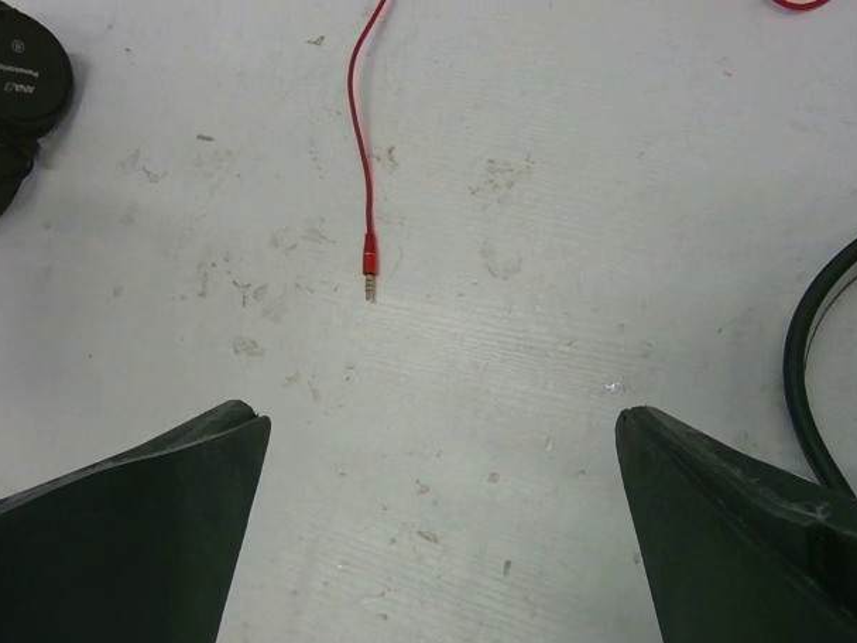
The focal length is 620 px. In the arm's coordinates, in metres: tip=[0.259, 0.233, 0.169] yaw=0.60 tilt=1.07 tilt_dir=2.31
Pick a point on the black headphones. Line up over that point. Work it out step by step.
Black headphones: pixel (3, 78)
Going straight down, the gripper lands at: (524, 432)
Offset right in the image ≈ -0.312 m
Offset up in the image ≈ 0.218 m
Image right, in the arm's axes = (cos(yaw), sin(yaw)) = (cos(0.60), sin(0.60)) = (0.825, 0.565)
Image up, in the arm's axes = (-sin(yaw), cos(yaw)) = (-0.565, 0.825)
Move = offset right × image right + offset up × image up = -0.312 × (0.825, 0.565) + 0.218 × (-0.565, 0.825) = (-0.381, 0.004) m
Target = tip + move = (0.259, 0.233) + (-0.381, 0.004) = (-0.122, 0.237) m
Length of the move = √((-0.381)² + 0.004²) = 0.381 m
Lined up to begin with (within 0.02 m)? 0.381 ≥ 0.02, so no
